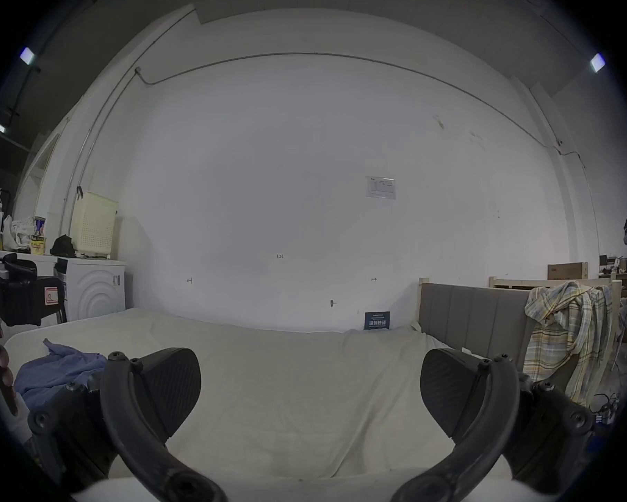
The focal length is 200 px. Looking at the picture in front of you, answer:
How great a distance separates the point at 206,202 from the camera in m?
1.249

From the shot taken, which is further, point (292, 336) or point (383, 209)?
point (383, 209)

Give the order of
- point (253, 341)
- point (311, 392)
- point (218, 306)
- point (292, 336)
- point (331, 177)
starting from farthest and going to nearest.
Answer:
point (331, 177) → point (218, 306) → point (292, 336) → point (253, 341) → point (311, 392)

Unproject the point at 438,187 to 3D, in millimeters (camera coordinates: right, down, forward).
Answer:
(1000, -504, 1318)

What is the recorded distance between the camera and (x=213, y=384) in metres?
0.461

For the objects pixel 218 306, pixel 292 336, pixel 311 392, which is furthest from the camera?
pixel 218 306

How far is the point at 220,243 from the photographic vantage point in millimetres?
1222

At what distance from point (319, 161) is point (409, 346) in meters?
1.270

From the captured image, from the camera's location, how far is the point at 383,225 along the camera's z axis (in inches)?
49.98

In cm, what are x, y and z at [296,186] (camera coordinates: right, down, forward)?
(-11.3, -43.3, 127.7)

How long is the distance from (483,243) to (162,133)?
10.239 feet

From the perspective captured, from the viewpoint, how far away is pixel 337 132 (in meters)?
1.331

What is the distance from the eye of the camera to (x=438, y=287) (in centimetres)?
94.4

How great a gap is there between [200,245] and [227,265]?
258mm

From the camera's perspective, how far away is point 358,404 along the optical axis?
16.65 inches

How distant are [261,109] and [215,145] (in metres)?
0.488

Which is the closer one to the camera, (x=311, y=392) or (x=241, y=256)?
(x=311, y=392)

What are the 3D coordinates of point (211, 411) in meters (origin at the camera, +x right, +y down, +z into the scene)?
(-0.255, 0.403, 0.342)

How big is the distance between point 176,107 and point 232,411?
8.076 ft

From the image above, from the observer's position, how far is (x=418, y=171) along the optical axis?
52.15 inches

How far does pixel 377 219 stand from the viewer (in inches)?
50.10

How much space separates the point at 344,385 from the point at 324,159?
1.328 meters
